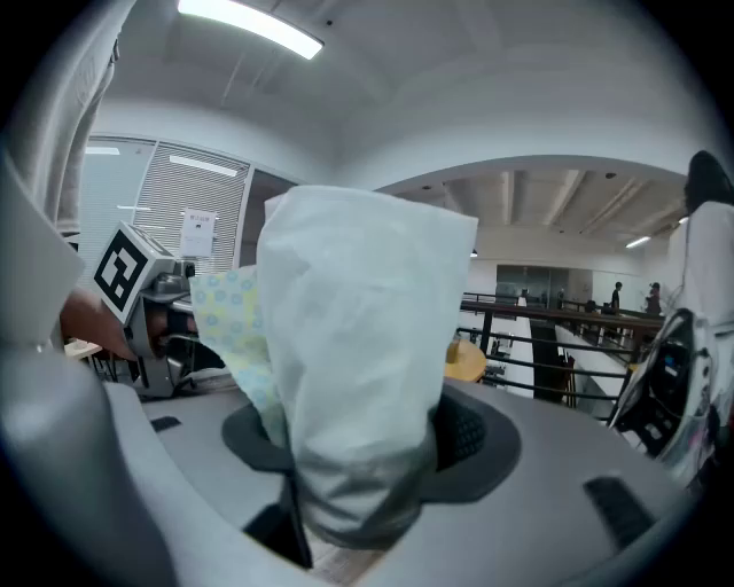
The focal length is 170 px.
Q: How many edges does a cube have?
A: Twelve edges
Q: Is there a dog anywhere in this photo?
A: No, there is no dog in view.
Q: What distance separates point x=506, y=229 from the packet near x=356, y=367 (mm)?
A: 6380
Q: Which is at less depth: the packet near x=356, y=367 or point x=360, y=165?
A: packet near x=356, y=367
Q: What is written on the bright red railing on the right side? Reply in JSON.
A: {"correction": "The railing is dark, not bright red, and no writing can be made out on it."}
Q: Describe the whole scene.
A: A fisheye view from a gripper shows a pale, soft-looking item held upright in its dark jaws, with a yellowish patterned piece beside it. Behind are a white-walled indoor space with window blinds, a black-and-white marker on a device at the left, and a dark railing at the right. Beyond the railing is a larger open area where a couple of people can be seen.
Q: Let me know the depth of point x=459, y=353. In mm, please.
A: 819
